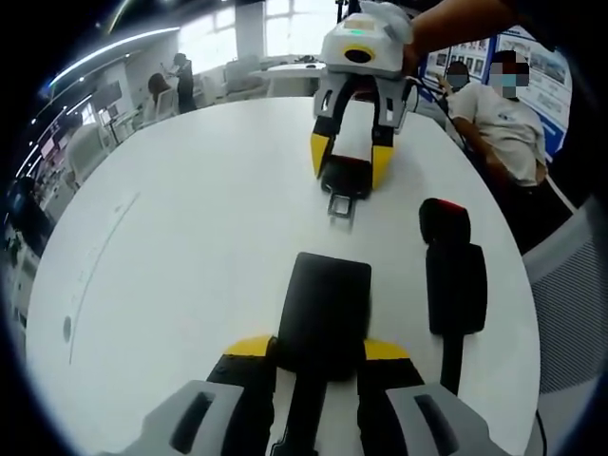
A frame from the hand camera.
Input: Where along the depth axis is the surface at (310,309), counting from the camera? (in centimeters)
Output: ~10.9 cm
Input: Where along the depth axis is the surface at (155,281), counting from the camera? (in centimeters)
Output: ~14.3 cm
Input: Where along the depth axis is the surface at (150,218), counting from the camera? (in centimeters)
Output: ~19.1 cm
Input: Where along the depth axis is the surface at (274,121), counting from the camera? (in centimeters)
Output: ~34.8 cm
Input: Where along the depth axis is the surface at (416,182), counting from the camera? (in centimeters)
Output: ~23.0 cm
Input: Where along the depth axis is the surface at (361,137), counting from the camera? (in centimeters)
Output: ~30.3 cm
